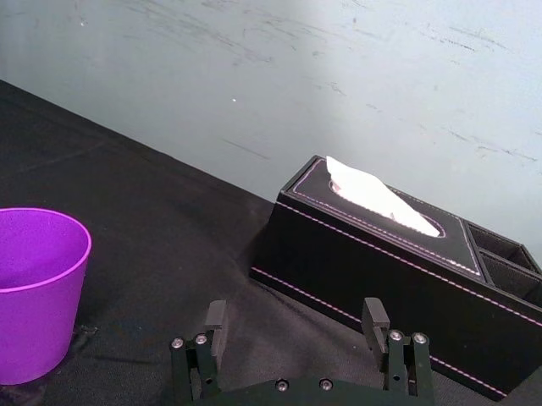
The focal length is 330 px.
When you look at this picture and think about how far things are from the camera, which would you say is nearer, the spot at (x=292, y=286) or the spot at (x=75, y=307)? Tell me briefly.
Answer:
Looks like the spot at (x=75, y=307).
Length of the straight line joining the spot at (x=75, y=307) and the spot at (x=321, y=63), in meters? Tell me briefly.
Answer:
That's roughly 0.562 m.
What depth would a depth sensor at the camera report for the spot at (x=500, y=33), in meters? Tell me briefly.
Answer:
Depth: 0.506 m.
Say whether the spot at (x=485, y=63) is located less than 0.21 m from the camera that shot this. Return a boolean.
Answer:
false
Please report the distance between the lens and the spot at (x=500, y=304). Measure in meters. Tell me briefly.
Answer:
The spot at (x=500, y=304) sits about 0.244 m away.
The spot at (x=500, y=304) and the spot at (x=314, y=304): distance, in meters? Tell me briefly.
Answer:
Best guess: 0.144 m.
